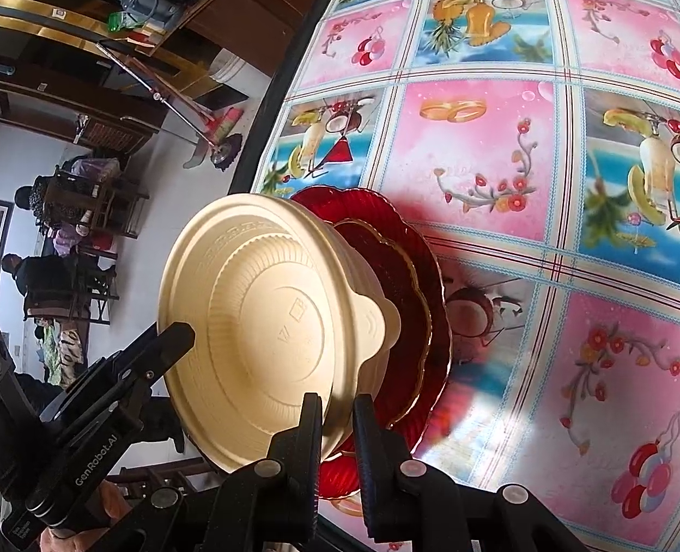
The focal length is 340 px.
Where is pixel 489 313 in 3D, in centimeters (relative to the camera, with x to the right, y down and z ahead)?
(9.0, 2.1, 18.6)

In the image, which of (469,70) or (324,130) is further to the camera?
(324,130)

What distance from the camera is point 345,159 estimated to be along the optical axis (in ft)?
0.92

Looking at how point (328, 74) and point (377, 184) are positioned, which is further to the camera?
point (328, 74)

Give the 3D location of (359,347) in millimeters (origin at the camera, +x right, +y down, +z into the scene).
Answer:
(7, 26, 122)

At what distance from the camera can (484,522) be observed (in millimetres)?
57

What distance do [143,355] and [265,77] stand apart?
191.8 cm

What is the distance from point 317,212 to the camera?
23.6 centimetres

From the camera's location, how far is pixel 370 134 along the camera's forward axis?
27.0 centimetres

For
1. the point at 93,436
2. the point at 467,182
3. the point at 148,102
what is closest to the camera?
the point at 93,436

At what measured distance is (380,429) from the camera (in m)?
0.09

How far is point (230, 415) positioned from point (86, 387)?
0.10 m

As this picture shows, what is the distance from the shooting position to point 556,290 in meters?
0.17

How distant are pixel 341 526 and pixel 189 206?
2261mm

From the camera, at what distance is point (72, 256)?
101.93 inches

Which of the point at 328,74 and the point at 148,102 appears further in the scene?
the point at 148,102

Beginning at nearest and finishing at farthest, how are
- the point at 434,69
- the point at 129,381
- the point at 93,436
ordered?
the point at 93,436
the point at 129,381
the point at 434,69

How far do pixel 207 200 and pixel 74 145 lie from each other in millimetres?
3351

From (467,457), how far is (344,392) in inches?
4.48

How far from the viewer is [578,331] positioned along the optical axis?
0.15 metres

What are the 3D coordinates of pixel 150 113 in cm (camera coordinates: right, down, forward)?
(-208.3, -189.1, 299.9)

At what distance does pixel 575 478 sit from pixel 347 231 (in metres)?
0.21

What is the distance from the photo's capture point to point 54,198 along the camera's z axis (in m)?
2.01
